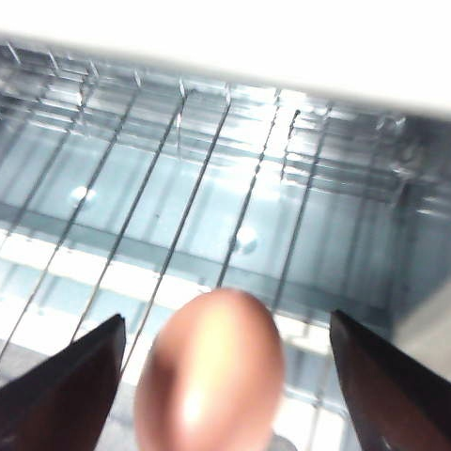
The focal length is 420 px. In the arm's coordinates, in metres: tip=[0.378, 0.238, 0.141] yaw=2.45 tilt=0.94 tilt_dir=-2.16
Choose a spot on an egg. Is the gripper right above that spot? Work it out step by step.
Egg: pixel (210, 376)
Spot straight below the gripper: (230, 325)
Error right in the image ≈ -0.004 m
Error up in the image ≈ -0.016 m
Image right, in the arm's axes = (cos(yaw), sin(yaw)) = (cos(2.45), sin(2.45)) = (-0.770, 0.638)
Image up, in the arm's axes = (-sin(yaw), cos(yaw)) = (-0.638, -0.770)
Move = error right * image right + error up * image up = -0.004 * (-0.770, 0.638) + (-0.016) * (-0.638, -0.770) = (0.013, 0.010) m
New position = tip + move = (0.378, 0.238) + (0.013, 0.010) = (0.391, 0.248) m
Distance to move = sqrt(0.013^2 + 0.010^2) = 0.016 m
Lined up (within 0.02 m)? 0.016 < 0.02, so yes
